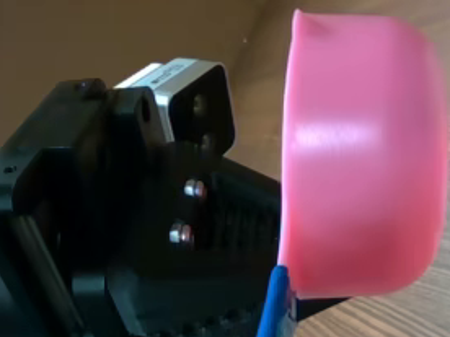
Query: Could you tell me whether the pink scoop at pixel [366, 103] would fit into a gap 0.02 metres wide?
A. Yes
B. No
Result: B
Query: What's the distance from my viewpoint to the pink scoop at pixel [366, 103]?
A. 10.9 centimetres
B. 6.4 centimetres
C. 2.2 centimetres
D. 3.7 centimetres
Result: A
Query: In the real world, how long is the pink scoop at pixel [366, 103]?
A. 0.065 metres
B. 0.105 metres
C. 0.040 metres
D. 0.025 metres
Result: A
